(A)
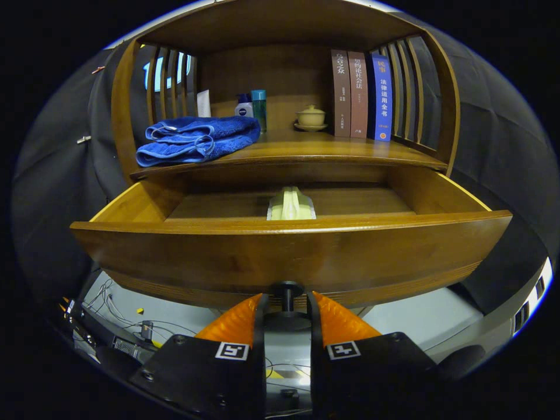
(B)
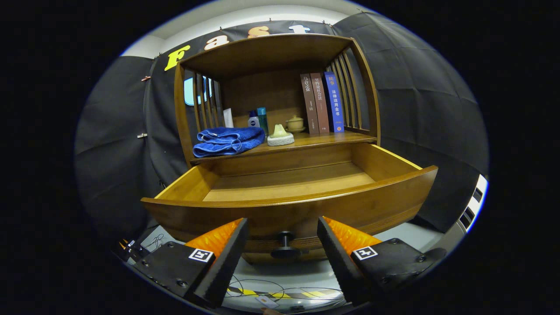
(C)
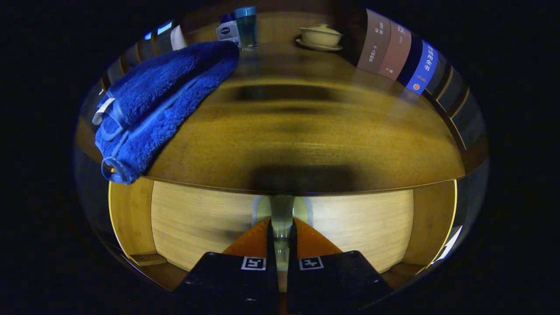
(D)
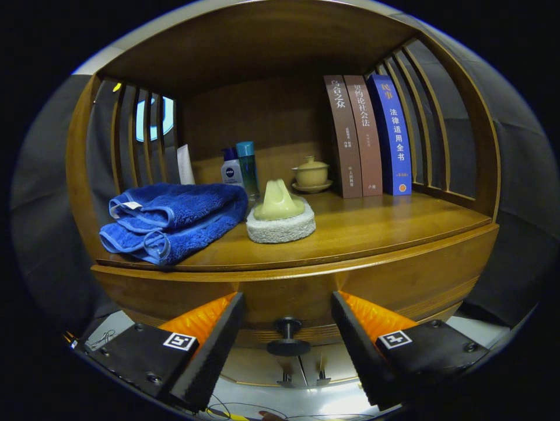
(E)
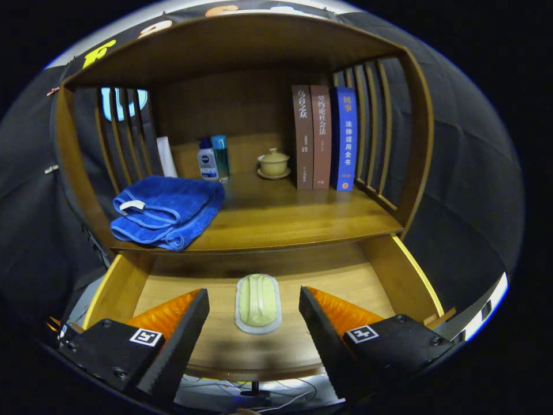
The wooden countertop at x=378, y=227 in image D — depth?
17.4 cm

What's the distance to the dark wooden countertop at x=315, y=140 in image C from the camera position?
8.0 cm

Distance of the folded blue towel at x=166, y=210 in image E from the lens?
25.4 cm

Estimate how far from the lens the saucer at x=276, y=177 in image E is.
46.8 cm

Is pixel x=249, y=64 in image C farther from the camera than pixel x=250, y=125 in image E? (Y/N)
N

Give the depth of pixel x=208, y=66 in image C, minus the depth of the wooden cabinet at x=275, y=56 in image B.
-31.0 cm

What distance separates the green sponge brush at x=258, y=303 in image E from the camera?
25.6 cm

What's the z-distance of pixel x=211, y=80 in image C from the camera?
10.0 cm

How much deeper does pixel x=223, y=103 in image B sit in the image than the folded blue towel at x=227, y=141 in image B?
25.0 cm

